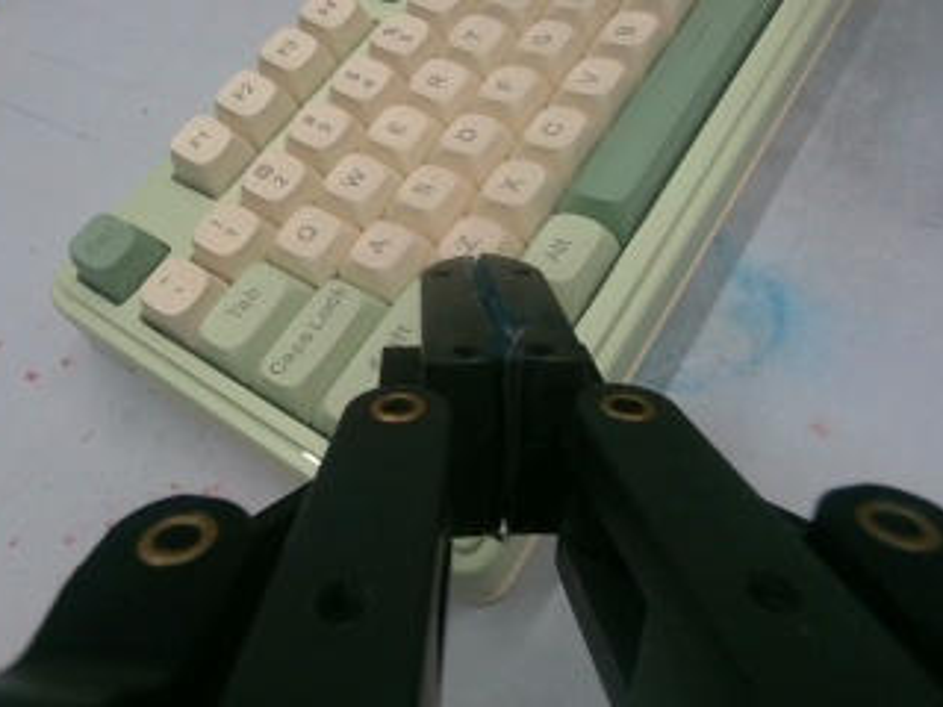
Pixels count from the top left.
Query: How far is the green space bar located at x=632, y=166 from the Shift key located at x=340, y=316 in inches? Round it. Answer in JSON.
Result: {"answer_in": 3}
